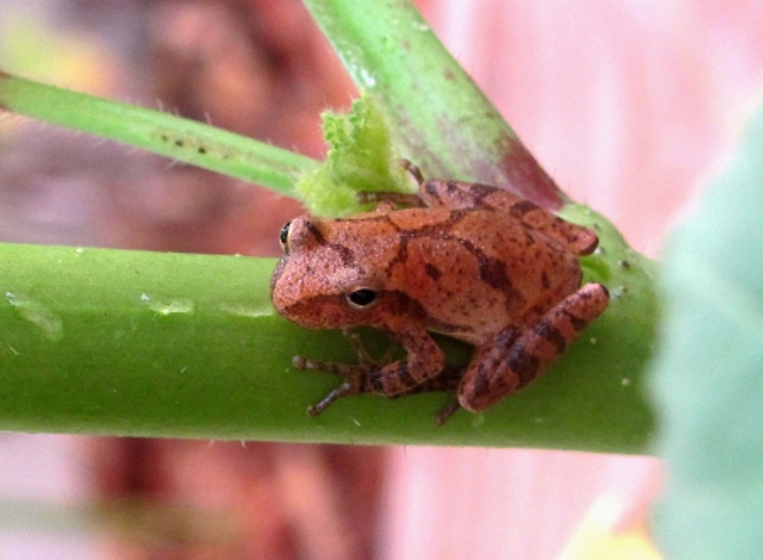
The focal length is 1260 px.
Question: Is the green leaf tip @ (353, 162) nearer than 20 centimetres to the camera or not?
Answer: Yes

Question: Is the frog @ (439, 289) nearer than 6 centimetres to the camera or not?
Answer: No

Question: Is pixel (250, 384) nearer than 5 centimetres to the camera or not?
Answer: No

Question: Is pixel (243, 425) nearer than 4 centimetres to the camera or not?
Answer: No

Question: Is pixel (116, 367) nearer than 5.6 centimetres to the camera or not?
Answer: No

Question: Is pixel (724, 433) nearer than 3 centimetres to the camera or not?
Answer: No

